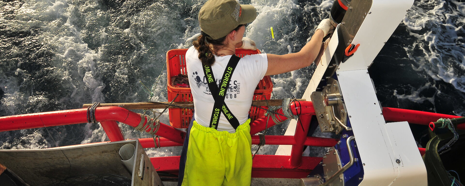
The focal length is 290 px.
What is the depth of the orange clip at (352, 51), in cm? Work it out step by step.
Opposite edges: (358, 43), (347, 56)
True size ≈ 11.8 cm
Apparent size = sqrt((358 - 347)^2 + (56 - 43)^2) = 17 px
Depth = focal length * true size / apparent size = 290 * 11.8 / 17 = 201.3 cm
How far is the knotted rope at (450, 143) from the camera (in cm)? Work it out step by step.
Opposite edges: (442, 118), (443, 153)
True size ≈ 27.7 cm
Apparent size = sqrt((443 - 442)^2 + (153 - 118)^2) = 35 px
Depth = focal length * true size / apparent size = 290 * 27.7 / 35 = 229.5 cm
